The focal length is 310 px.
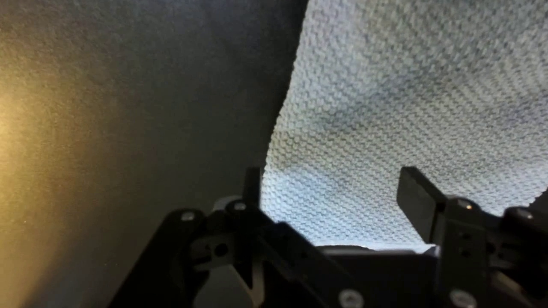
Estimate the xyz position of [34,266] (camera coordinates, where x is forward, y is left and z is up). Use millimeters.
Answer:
(322, 248, -114)

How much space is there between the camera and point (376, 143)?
18.6 centimetres

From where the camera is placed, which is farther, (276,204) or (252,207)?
(276,204)

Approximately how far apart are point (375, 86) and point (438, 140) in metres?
0.057

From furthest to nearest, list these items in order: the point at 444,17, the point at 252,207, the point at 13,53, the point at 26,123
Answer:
1. the point at 26,123
2. the point at 13,53
3. the point at 444,17
4. the point at 252,207

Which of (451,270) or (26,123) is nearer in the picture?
(451,270)

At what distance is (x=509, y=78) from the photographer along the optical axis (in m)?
0.159

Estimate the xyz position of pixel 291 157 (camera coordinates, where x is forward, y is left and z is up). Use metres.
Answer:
(0.195, -0.009, -0.001)

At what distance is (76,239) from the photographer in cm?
28.8

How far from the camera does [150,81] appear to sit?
18.1 centimetres

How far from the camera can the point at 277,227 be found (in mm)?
100

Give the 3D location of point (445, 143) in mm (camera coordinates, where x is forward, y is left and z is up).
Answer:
(186, -100, 7)

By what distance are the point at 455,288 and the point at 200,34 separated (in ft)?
0.500

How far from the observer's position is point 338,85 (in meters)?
0.162

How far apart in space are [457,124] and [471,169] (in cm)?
3.8

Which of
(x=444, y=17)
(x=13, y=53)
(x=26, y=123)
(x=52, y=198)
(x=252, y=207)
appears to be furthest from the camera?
(x=52, y=198)

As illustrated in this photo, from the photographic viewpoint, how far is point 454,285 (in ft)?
0.240

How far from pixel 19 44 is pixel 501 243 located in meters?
0.244

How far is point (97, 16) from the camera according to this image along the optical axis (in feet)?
0.519

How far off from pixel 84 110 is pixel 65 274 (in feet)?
0.749

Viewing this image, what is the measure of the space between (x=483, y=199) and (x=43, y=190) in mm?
323

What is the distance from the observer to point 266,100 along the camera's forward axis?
0.186m

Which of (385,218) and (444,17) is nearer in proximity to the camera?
(444,17)
